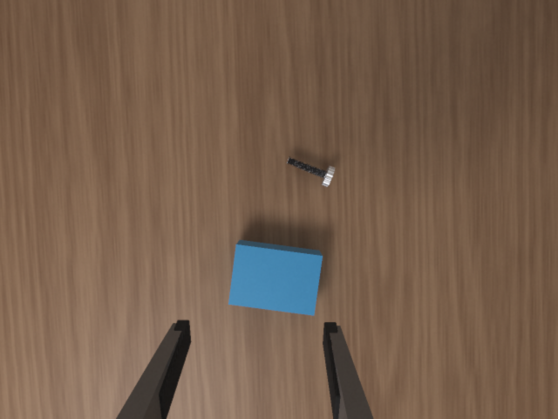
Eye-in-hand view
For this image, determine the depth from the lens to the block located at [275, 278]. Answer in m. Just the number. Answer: 0.258
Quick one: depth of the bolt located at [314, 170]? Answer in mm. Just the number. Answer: 266
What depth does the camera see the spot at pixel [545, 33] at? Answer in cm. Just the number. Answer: 26.9
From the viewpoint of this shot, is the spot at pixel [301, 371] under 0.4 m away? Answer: Yes.
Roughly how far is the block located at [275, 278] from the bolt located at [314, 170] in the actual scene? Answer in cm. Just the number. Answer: 7.6
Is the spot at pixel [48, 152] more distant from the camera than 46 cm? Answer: No.
